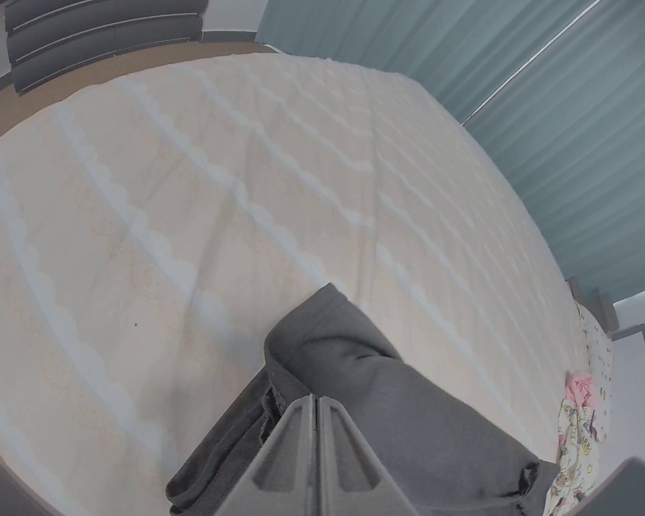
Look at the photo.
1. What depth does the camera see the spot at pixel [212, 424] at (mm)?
It's 101 millimetres away.
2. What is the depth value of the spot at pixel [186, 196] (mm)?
Maybe 157 millimetres.
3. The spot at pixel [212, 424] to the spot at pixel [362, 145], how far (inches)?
That's roughly 13.7 inches.
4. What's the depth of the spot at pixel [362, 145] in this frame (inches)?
The camera is 12.2 inches from the spot at pixel [362, 145].
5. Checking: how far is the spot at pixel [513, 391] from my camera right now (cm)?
I'd estimate 24.1 centimetres.
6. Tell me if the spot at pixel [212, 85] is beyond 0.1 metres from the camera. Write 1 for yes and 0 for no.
1
